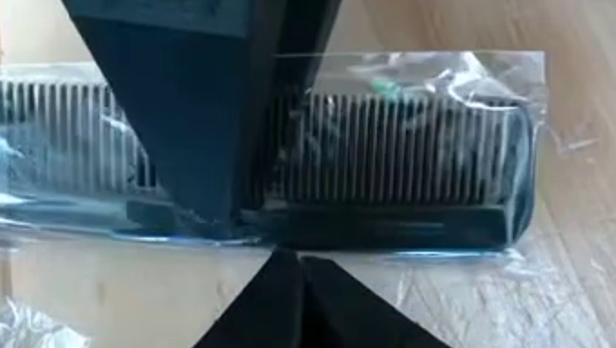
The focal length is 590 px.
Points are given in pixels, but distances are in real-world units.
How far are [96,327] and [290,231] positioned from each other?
4.0cm

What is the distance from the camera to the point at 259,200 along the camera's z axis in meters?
0.10

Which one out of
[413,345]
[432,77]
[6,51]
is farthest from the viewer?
[6,51]

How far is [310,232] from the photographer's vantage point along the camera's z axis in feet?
0.33

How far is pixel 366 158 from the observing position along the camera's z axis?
0.10 metres

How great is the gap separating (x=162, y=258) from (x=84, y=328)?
0.02 meters

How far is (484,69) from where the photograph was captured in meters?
0.10

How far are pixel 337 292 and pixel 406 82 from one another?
3.7 centimetres

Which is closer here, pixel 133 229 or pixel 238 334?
pixel 238 334

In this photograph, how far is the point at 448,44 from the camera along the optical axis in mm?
117

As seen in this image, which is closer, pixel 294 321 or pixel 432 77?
pixel 294 321

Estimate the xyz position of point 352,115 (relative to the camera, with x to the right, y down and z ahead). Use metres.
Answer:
(0.007, -0.010, 0.099)

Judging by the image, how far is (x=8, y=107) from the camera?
99 mm

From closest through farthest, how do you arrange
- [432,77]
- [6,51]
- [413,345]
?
[413,345] → [432,77] → [6,51]

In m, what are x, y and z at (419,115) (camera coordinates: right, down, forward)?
(0.018, -0.010, 0.098)

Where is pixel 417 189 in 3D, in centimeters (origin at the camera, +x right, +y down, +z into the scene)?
(1.8, 0.3, 10.0)

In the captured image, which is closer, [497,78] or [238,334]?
[238,334]

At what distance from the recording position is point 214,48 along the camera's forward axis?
8.3 cm

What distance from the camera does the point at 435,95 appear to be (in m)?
0.10

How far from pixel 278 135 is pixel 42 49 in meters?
0.06

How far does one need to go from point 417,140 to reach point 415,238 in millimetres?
16

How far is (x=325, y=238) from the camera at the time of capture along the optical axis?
101mm
